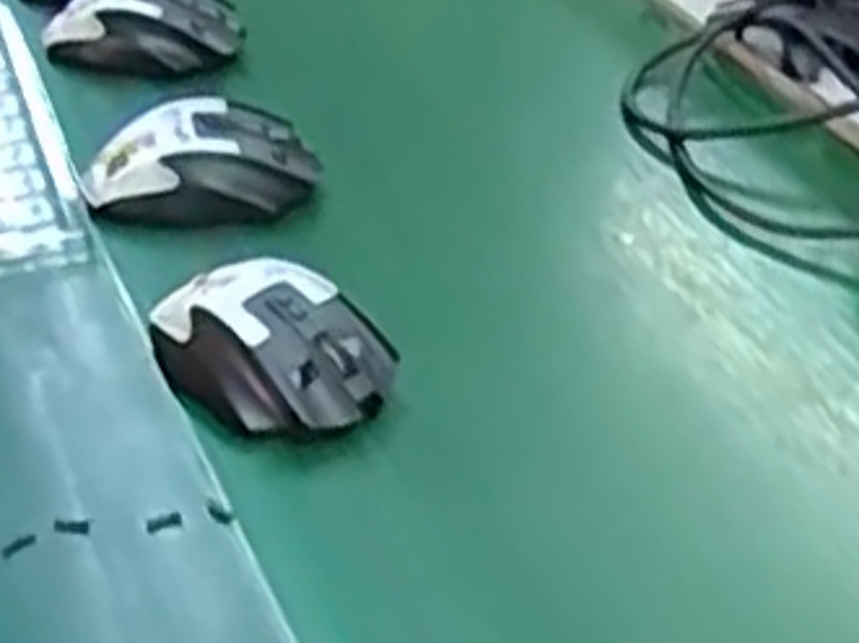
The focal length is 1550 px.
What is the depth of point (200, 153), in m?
0.76
